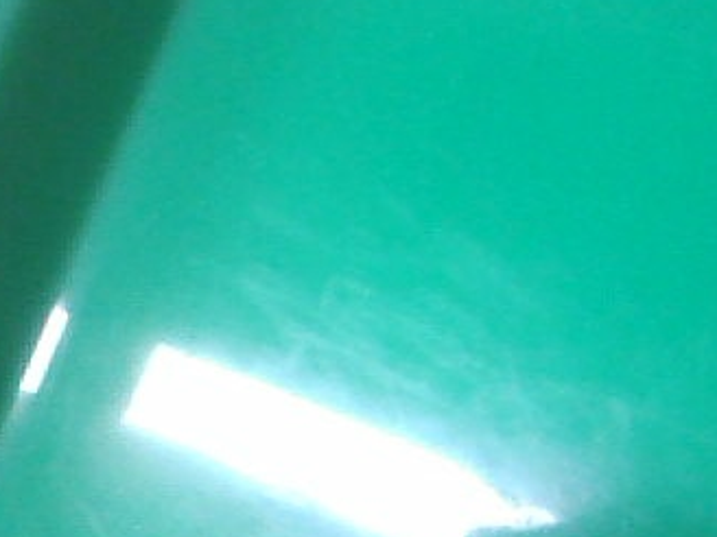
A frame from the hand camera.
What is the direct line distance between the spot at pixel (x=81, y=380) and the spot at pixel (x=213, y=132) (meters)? 0.052 m
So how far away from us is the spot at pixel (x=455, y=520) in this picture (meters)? 0.182 m
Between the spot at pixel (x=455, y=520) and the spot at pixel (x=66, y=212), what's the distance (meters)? 0.088 m
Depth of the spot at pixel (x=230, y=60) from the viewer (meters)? 0.213 m
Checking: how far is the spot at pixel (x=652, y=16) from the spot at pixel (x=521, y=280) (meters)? 0.056 m
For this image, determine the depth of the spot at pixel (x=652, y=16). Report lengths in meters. 0.200 m
